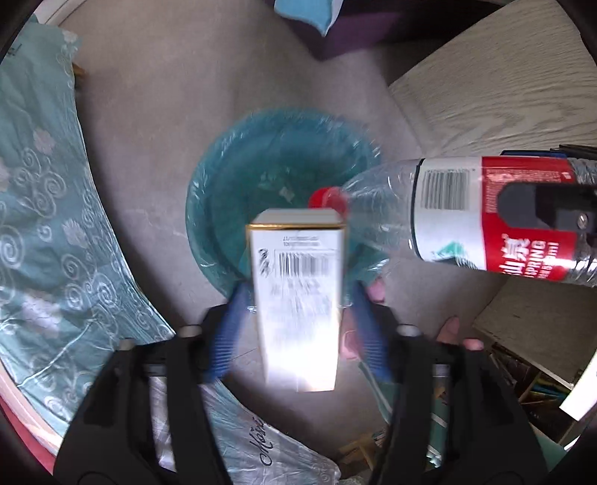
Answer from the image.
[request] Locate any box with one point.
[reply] (299, 295)
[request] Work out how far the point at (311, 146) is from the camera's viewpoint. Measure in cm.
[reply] about 28.7 centimetres
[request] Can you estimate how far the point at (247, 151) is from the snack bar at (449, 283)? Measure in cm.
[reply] I don't see a snack bar.
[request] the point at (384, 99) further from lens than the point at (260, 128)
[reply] yep
